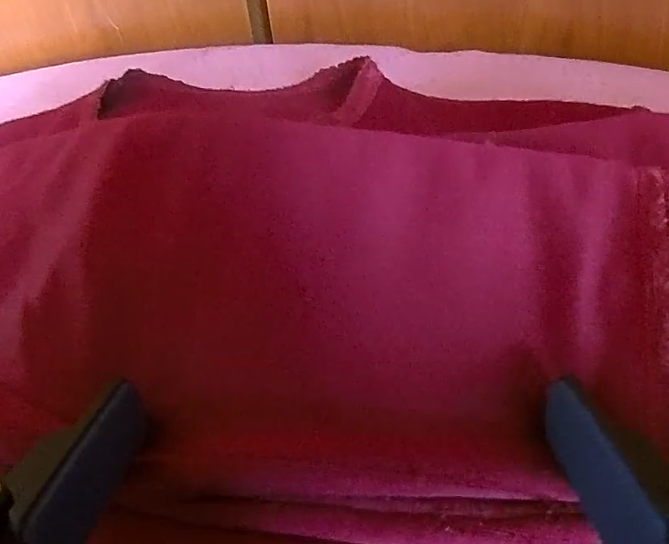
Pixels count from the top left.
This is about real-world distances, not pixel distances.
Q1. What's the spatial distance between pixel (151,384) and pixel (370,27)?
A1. Roughly 33.9 centimetres.

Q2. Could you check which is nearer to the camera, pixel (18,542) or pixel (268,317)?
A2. Pixel (18,542) is closest.

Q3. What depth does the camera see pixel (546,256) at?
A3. I'd estimate 13.1 centimetres.

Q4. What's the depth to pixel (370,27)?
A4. That's 37.2 centimetres.

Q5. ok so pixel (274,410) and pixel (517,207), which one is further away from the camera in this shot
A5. Pixel (517,207) is the farther one.

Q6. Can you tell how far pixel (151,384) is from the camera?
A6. Maybe 12.5 centimetres.

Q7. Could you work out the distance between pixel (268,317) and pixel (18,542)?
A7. My estimate is 8.4 centimetres.

